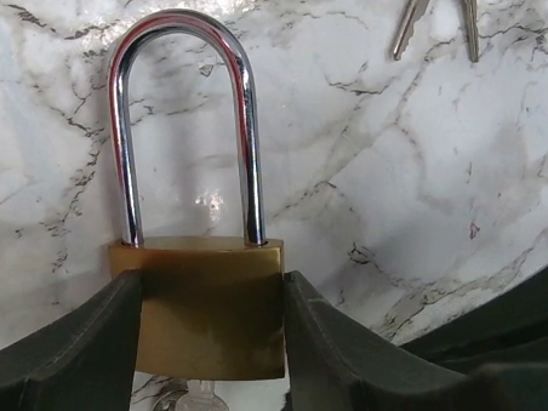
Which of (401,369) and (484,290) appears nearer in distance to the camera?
(401,369)

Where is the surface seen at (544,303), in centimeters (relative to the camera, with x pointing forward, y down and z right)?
(12.6, 2.5, 6.9)

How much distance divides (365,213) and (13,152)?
0.138 m

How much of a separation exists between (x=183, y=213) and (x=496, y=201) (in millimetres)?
162

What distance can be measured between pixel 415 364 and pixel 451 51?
0.172 metres

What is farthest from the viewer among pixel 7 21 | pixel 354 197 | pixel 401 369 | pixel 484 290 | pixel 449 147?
pixel 484 290

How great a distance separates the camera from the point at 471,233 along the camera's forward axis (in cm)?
24.0

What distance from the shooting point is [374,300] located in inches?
8.58

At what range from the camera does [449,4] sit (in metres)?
0.209

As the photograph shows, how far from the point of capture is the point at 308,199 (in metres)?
0.192

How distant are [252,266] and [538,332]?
0.252ft

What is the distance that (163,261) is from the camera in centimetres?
14.6

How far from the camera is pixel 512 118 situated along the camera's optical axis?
24.0 cm

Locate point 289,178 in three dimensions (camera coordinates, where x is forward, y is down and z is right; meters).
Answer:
(0.186, -0.010, 0.006)

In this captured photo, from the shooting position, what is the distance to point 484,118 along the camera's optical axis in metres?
0.231

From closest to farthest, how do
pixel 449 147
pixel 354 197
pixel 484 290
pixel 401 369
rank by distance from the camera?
pixel 401 369 → pixel 354 197 → pixel 449 147 → pixel 484 290

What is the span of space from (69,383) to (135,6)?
117mm

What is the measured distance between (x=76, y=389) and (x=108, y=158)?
8.7 cm

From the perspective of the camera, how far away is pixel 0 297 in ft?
0.468

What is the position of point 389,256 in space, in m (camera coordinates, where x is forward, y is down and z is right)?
(0.218, 0.023, 0.052)

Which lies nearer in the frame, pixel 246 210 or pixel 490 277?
pixel 246 210

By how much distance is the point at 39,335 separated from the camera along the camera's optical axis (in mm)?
90

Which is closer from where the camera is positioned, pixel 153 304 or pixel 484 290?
pixel 153 304
